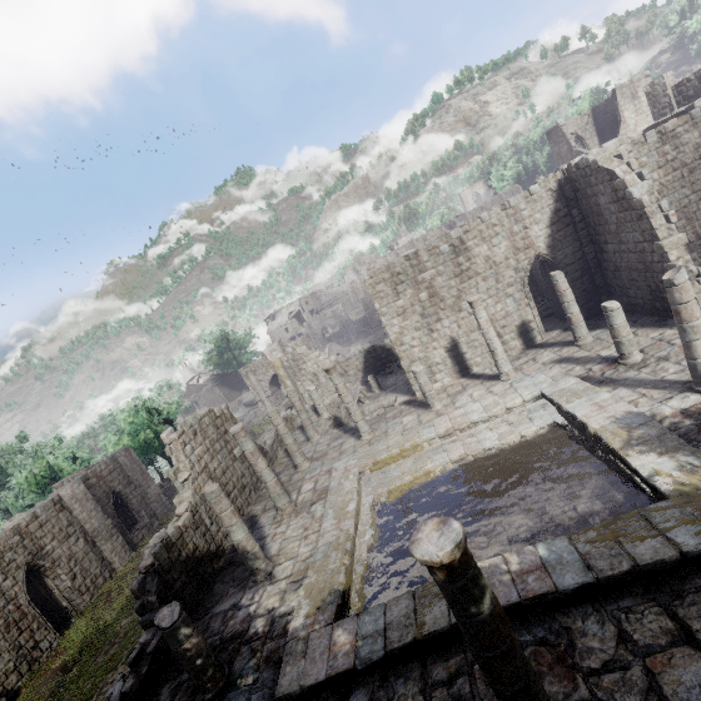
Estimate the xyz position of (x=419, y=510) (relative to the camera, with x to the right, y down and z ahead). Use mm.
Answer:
(2172, 4970, 12102)

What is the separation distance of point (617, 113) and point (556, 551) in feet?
128

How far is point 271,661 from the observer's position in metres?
9.01

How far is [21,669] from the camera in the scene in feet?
58.2

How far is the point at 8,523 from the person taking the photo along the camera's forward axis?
29812mm

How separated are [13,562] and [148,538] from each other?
26.0 feet

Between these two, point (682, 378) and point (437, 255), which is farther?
point (437, 255)

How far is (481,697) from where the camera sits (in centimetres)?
600

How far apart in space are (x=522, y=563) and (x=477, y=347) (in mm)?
13707

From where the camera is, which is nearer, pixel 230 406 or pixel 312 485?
pixel 312 485

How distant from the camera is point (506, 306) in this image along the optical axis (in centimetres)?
1969

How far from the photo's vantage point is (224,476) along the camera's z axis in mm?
17450

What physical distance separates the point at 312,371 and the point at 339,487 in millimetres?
16962

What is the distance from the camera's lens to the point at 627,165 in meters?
14.4

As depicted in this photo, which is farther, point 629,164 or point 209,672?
point 629,164

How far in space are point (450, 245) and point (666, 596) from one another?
16.1 metres

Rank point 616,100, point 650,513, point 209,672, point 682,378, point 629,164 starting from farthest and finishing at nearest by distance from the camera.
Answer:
point 616,100
point 629,164
point 682,378
point 209,672
point 650,513

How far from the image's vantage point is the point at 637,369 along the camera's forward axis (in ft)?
42.0

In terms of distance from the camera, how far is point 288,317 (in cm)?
7993

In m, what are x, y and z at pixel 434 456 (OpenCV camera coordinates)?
(3.17, 3.97, 14.61)

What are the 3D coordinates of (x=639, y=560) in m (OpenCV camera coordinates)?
(4.92, 3.58, 6.46)

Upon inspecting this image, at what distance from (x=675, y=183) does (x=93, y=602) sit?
3568 cm

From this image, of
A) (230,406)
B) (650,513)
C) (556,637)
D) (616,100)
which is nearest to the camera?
(556,637)
